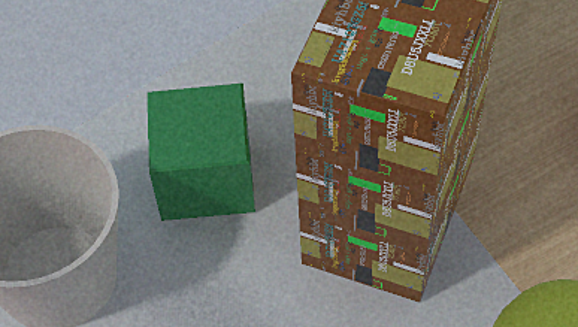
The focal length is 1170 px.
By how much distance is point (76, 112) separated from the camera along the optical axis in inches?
56.59

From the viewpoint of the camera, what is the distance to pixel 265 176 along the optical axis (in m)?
0.65

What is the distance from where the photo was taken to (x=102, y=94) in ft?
4.76

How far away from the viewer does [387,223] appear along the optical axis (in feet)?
1.81

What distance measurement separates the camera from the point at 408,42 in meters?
0.49

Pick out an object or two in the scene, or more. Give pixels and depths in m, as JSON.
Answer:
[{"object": "block", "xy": [200, 151], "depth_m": 0.599}, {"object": "cup", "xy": [33, 224], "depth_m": 0.627}]

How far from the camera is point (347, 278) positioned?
2.010 feet

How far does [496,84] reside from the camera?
0.68 metres
